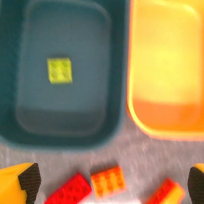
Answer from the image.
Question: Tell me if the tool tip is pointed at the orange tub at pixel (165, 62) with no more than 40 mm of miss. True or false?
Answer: false

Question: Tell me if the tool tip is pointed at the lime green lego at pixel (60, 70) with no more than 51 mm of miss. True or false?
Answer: false

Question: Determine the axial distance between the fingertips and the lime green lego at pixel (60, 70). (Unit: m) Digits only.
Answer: 0.188

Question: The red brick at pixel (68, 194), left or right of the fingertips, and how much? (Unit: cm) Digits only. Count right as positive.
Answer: -6.6

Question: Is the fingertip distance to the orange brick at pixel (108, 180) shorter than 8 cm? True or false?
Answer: false

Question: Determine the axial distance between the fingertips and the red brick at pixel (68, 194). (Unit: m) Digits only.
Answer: 0.107

